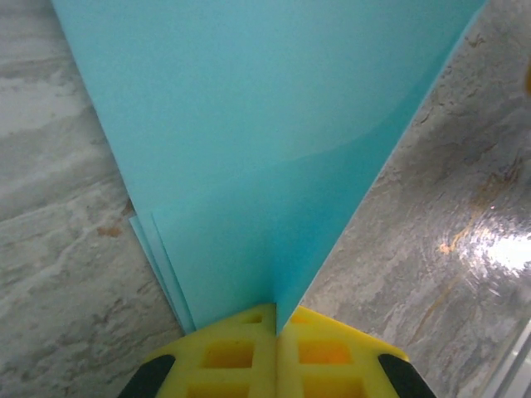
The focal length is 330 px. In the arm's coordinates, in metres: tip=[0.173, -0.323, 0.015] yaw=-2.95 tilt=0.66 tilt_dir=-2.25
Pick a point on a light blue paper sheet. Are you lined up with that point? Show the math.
Light blue paper sheet: pixel (253, 116)
Where the gripper would land if it went straight down: (269, 318)
Error right in the image ≈ -0.006 m
Error up in the image ≈ 0.057 m
Image right, in the arm's axes = (cos(yaw), sin(yaw)) = (cos(-2.95), sin(-2.95)) = (-0.982, -0.190)
Image up, in the arm's axes = (-sin(yaw), cos(yaw)) = (0.190, -0.982)
Move = error right × image right + error up × image up = -0.006 × (-0.982, -0.190) + 0.057 × (0.190, -0.982) = (0.017, -0.055) m
New position = tip + move = (0.173, -0.323) + (0.017, -0.055) = (0.190, -0.378) m
Distance to move = √(0.017² + (-0.055)²) = 0.058 m
Lined up (within 0.02 m)? 0.058 ≥ 0.02, so no
